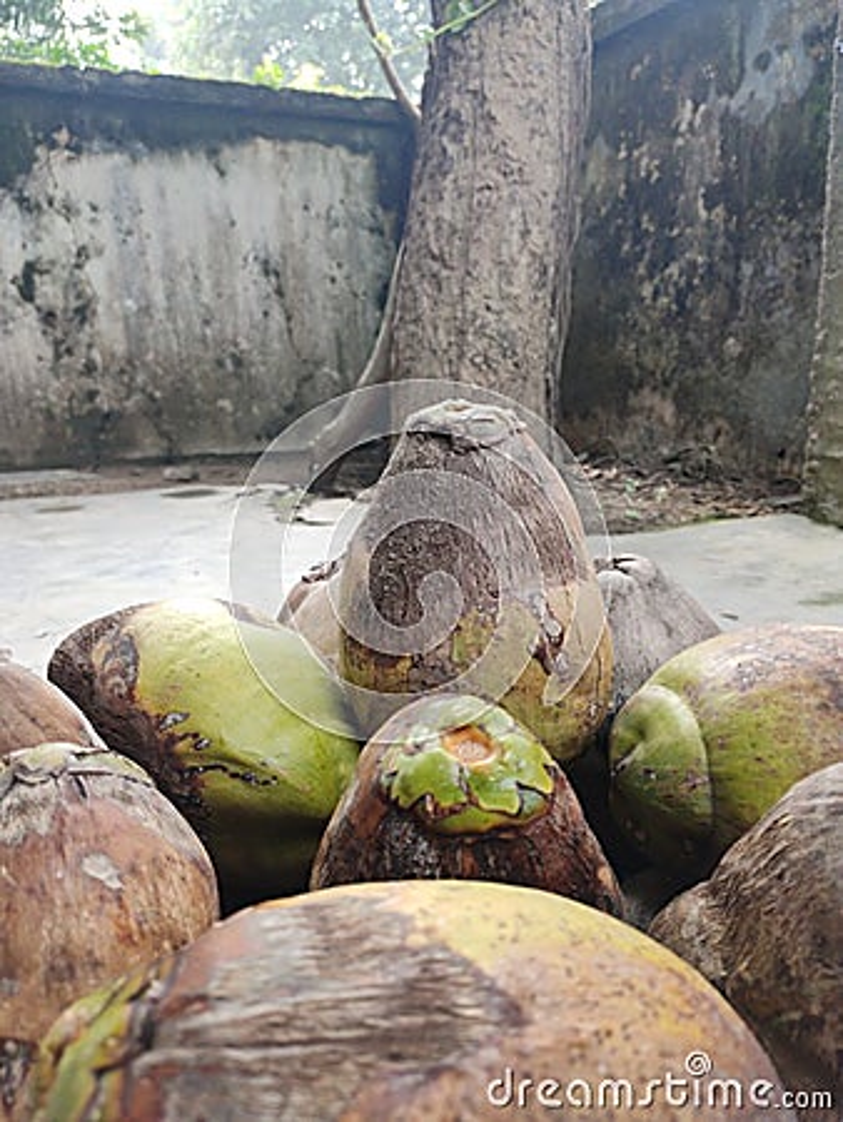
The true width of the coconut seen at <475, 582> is 15.7 centimeters.
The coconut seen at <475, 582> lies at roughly 107.7 centimeters from the camera.
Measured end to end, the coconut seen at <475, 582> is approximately 23.0 centimeters.
